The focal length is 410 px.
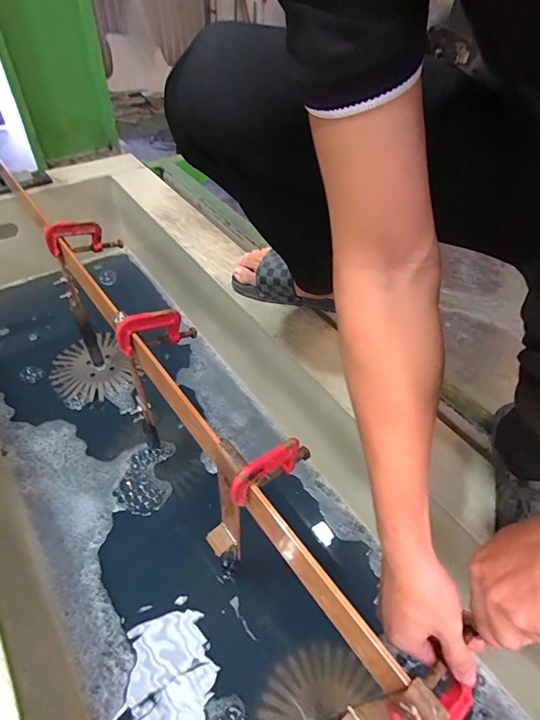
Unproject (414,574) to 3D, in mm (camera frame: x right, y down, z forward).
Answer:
(115, 170, 326)

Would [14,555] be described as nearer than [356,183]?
No

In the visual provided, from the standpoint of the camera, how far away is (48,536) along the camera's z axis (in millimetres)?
684

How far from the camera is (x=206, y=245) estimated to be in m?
0.915

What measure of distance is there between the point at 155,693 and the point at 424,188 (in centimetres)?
69.1

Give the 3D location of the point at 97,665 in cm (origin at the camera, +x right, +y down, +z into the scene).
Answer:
(-24.2, 43.0, 58.0)

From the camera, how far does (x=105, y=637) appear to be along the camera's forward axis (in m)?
0.601

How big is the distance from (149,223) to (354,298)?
0.972 m

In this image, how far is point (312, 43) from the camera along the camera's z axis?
219 mm

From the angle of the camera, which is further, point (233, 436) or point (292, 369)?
point (292, 369)

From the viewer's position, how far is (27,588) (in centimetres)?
62.2

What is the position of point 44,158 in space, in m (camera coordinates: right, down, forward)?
(-0.778, -0.694, 1.425)

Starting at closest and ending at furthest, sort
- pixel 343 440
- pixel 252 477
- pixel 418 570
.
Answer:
pixel 418 570 → pixel 252 477 → pixel 343 440

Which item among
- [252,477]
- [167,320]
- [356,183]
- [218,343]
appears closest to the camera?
[356,183]

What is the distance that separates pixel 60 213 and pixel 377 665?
43.64 inches

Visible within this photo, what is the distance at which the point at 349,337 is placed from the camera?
0.306 meters

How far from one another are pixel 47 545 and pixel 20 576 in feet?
0.176

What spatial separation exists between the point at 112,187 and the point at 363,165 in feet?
3.550

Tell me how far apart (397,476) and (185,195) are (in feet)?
3.249

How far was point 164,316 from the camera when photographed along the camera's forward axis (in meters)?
0.572

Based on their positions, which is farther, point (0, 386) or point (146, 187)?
point (146, 187)

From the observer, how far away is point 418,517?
0.328 metres

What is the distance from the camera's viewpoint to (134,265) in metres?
1.265
